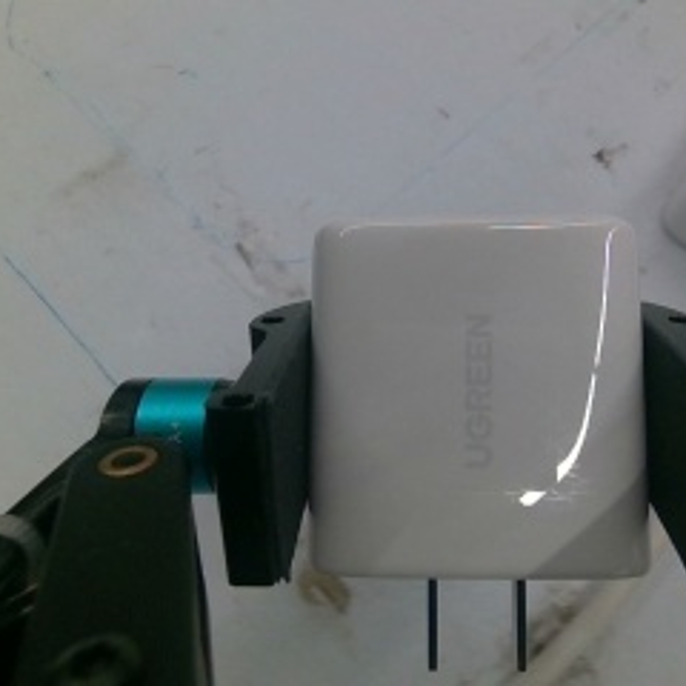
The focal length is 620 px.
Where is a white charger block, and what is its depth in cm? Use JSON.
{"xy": [478, 421], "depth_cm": 9.3}
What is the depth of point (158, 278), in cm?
20.4
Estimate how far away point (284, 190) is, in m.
0.213
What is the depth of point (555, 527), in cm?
9.1
